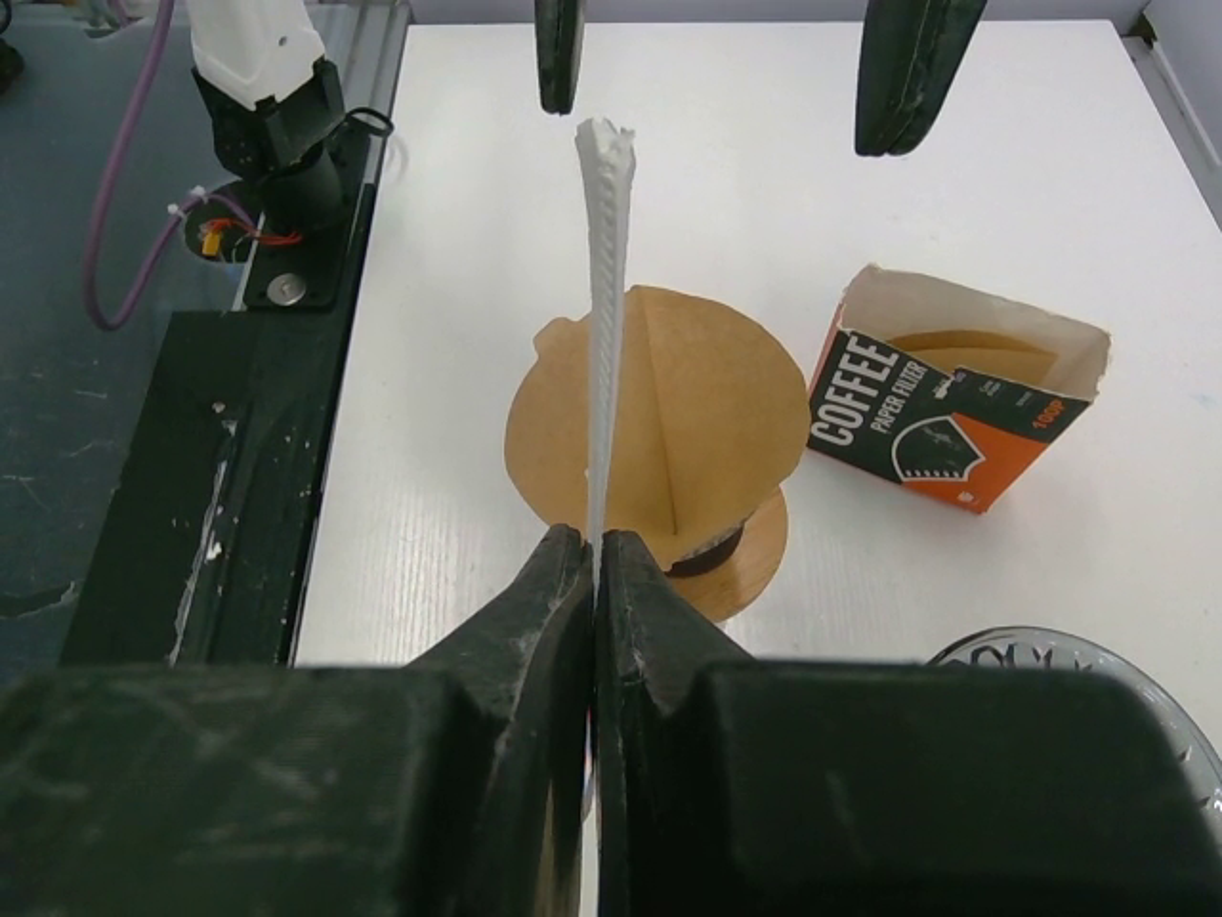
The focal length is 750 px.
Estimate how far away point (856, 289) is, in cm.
42.4
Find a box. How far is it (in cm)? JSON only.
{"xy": [944, 386], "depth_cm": 40.5}
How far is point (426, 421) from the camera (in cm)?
52.6
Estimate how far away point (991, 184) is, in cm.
63.4
